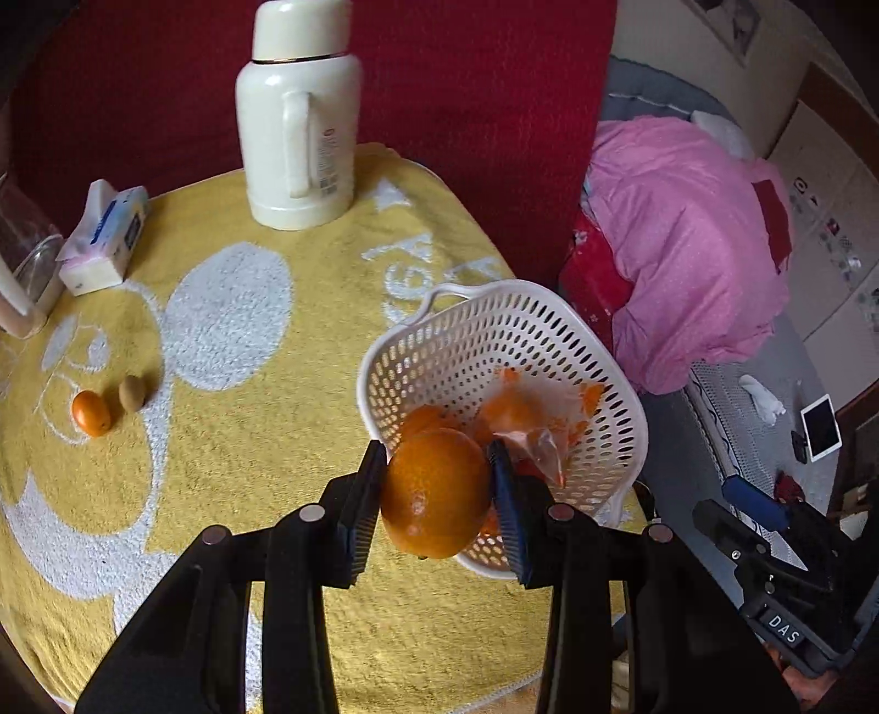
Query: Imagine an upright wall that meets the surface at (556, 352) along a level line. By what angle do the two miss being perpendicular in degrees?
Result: 75 deg
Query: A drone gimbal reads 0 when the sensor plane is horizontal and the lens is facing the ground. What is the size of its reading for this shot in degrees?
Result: 31 deg
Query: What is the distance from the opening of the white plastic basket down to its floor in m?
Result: 0.070 m
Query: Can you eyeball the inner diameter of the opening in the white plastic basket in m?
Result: 0.173 m
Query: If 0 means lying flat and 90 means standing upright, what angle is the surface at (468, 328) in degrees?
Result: 72 deg
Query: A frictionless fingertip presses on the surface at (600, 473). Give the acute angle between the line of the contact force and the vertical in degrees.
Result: 73 deg
